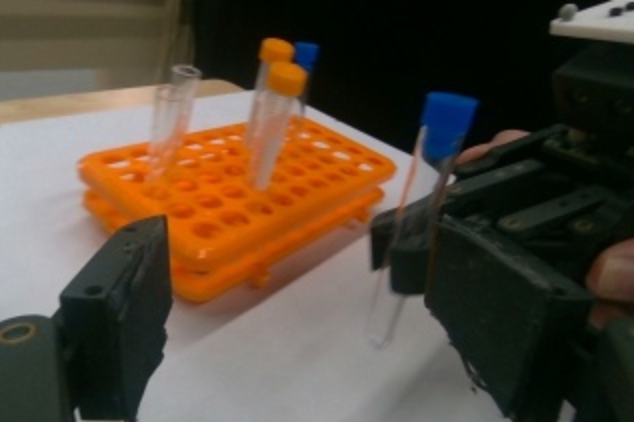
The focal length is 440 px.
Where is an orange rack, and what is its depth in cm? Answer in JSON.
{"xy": [239, 225], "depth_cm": 26.2}
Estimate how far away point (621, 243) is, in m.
0.155
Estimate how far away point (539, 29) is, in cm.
89.7
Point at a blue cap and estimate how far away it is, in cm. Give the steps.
Pixel: (449, 107)
Edge pixels: (436, 161), (453, 94)
Apparent span = sqrt((453 - 436)^2 + (161 - 94)^2) = 69 px
Real span: about 2.4 cm
Depth = focal length * real span / apparent span = 440 * 2.4 / 69 = 15.3 cm
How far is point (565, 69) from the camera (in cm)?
19.0
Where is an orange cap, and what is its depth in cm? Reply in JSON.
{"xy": [287, 75], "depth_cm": 23.9}
